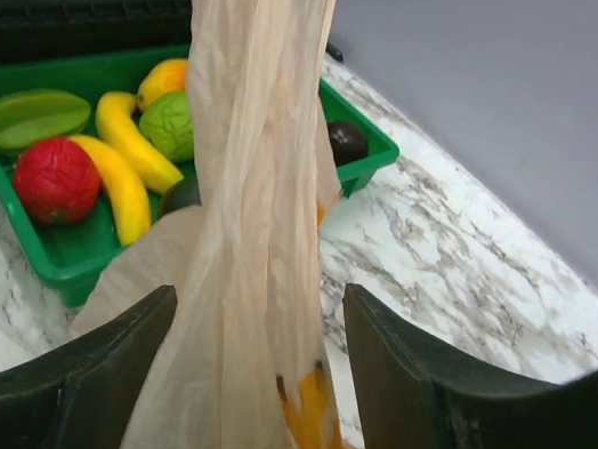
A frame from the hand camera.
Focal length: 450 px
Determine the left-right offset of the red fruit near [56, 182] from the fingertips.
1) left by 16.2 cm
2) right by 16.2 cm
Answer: 1
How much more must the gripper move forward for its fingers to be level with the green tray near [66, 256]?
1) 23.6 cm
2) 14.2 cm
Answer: 2
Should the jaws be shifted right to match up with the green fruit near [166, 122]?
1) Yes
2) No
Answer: 2
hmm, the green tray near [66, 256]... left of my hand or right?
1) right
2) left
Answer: 2
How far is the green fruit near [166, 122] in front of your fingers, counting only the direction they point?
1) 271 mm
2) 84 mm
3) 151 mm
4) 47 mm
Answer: 1
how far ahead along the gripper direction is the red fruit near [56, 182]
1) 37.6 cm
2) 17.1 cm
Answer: 2
